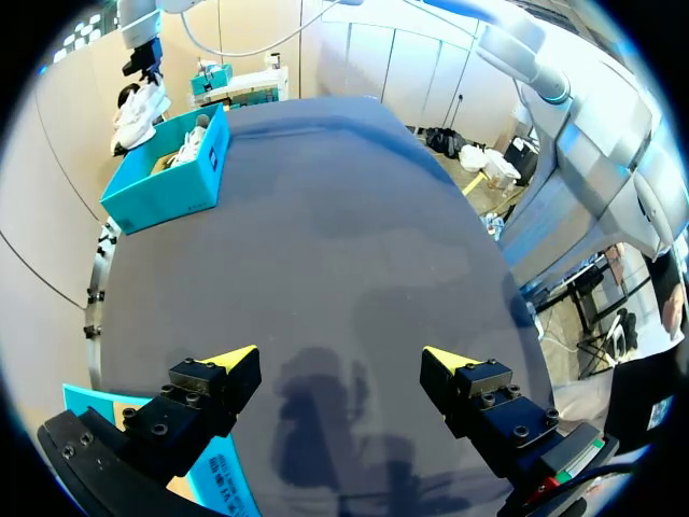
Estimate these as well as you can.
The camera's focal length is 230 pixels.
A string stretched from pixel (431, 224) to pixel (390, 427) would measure 16 inches.
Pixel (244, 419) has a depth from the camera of 10 inches.
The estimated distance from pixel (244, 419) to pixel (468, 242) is 22 inches.
